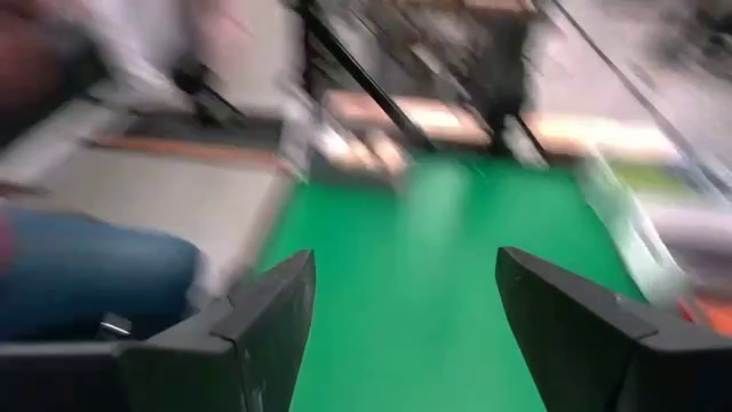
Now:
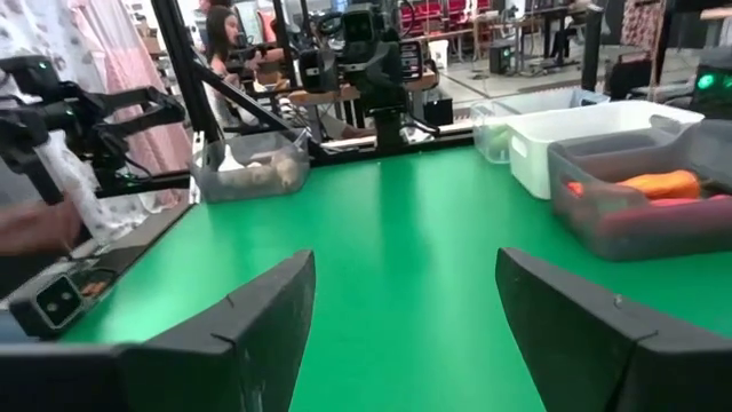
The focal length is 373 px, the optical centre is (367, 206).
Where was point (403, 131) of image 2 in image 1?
[507, 136]
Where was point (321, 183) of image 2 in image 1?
[422, 183]
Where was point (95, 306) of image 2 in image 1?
hidden
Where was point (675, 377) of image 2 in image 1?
on the gripper
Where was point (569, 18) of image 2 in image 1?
out of view
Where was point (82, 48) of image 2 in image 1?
out of view
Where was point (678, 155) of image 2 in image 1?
out of view
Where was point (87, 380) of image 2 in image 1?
on the gripper
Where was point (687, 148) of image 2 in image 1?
out of view
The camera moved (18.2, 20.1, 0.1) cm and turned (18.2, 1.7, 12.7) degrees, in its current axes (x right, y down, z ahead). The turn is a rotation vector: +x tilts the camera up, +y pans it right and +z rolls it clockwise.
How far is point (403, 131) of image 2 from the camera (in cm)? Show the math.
In image 1: (507, 136)
Lens distortion: small
Without the rotation = (507, 136) rotated by (-18.2, -1.7, -12.7) degrees = (487, 228)
Parallax in y = 228 − 131 = 97 px
Pixels from centre = 228 − 206 = 22 px
Depth = (focal length × move down − pixels from centre × move ahead) ÷ parallax = (373 × 20.1 − 22 × 0.1) ÷ 97 = (7497.3 − 2.2) ÷ 97 = 7495.1 ÷ 97 = 77.3 cm
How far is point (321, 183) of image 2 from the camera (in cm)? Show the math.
In image 1: (422, 183)
Lens distortion: small
Without the rotation = (422, 183) rotated by (-18.2, -1.7, -12.7) degrees = (419, 292)
Parallax in y = 292 − 183 = 109 px
Pixels from centre = 292 − 206 = 86 px
Depth = (focal length × move down − pixels from centre × move ahead) ÷ parallax = (373 × 20.1 − 86 × 0.1) ÷ 109 = (7497.3 − 8.6) ÷ 109 = 7488.7 ÷ 109 = 68.7 cm
